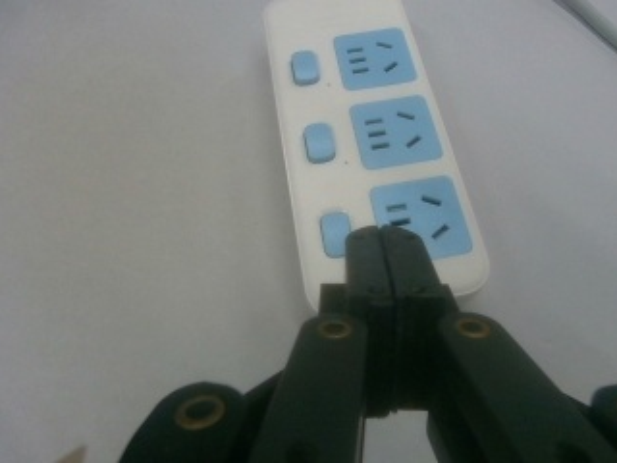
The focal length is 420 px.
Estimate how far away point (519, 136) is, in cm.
21.3
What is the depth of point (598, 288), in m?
0.183
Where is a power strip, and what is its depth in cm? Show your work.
Location: (373, 172)
Opposite edges: (286, 160), (446, 135)
Span in the image = √((446 − 286)² + (160 − 135)²) = 162 px
True span ≈ 6.9 cm
Distance from the camera = focal length × true span ÷ span in the image = 420 × 6.9 ÷ 162 = 17.9 cm
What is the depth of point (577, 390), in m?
0.167
